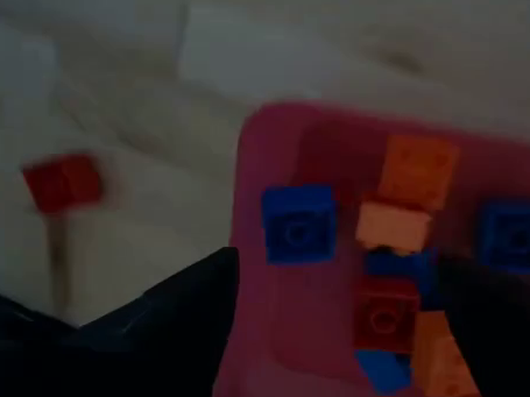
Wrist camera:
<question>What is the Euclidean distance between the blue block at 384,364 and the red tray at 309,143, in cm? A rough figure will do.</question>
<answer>roughly 12 cm</answer>
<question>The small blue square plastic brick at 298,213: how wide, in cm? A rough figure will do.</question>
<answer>About 3 cm, judging by the image.</answer>
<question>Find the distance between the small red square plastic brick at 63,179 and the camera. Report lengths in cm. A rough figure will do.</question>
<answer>Roughly 22 cm from the viewpoint.</answer>
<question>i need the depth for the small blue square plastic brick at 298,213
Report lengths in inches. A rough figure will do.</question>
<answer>I'd estimate 7 in.</answer>
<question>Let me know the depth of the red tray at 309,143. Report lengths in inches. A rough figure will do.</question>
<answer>Somewhere near 8 in.</answer>
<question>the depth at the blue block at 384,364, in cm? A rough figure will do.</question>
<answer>Its depth is about 20 cm.</answer>
